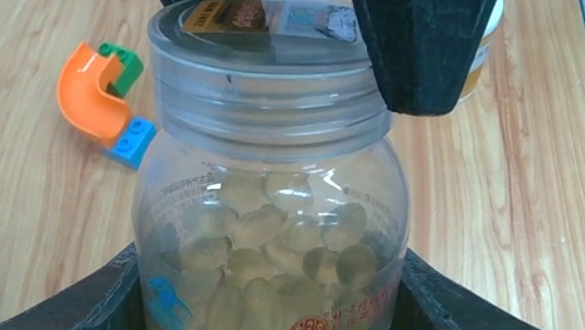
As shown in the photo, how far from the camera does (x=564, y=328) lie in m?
0.32

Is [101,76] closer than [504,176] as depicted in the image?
No

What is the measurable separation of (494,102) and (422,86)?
346mm

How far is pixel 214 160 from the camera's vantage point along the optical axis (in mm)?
74

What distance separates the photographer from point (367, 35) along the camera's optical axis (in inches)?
2.69

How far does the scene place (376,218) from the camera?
8.3cm

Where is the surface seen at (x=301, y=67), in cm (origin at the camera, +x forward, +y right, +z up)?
(7.1, 0.1, 1.3)

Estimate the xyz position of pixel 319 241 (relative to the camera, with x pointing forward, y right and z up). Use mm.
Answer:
(79, 4, -11)

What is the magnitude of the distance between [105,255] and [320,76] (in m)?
0.33

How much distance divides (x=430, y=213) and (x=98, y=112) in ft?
0.78

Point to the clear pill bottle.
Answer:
[274,282]

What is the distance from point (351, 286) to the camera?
0.08 metres

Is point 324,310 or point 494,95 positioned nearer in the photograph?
point 324,310

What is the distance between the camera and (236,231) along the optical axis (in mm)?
77

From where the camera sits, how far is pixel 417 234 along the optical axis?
35.2 cm

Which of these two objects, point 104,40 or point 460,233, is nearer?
point 460,233

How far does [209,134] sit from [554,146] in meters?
0.35

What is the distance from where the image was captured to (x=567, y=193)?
1.167 ft
